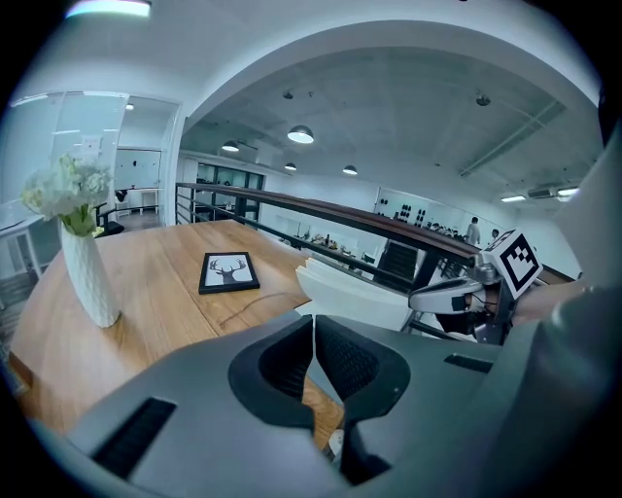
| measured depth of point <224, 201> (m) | 5.714 |
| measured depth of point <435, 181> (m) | 3.796 |
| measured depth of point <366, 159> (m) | 4.729 |
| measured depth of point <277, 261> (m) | 0.538 |
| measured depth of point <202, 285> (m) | 0.306 |
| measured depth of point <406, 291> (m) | 0.596 |
